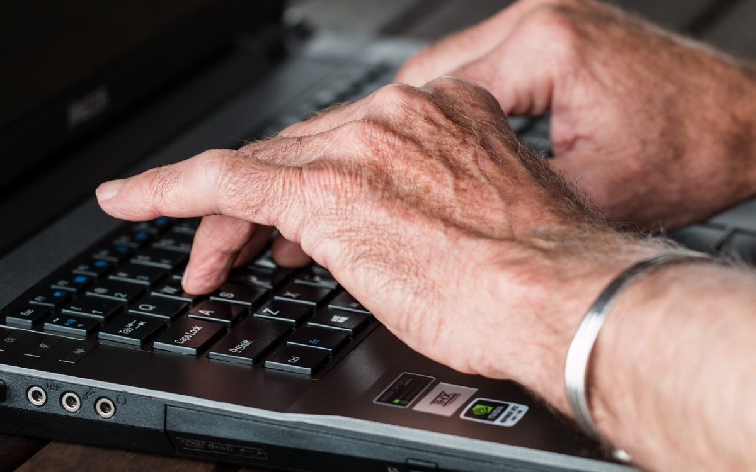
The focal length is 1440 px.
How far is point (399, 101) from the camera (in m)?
0.573
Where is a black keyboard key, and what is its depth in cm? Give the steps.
Pixel: (249, 341)
Edge pixels: (209, 357), (288, 325)
Span in pixels = √((288 - 209)² + (357 - 325)²) = 85 px
Actual span ≈ 3.2 cm
Depth = focal length × actual span / span in pixels = 1440 × 3.2 / 85 = 54.2 cm
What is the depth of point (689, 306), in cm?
45.6
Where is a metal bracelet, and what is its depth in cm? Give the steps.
Pixel: (595, 326)
Edge pixels: (567, 400), (666, 252)
Span in pixels = √((666 - 567)² + (400 - 252)²) = 178 px
Actual span ≈ 5.9 cm
Depth = focal length × actual span / span in pixels = 1440 × 5.9 / 178 = 47.7 cm
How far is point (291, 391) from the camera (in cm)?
50.8
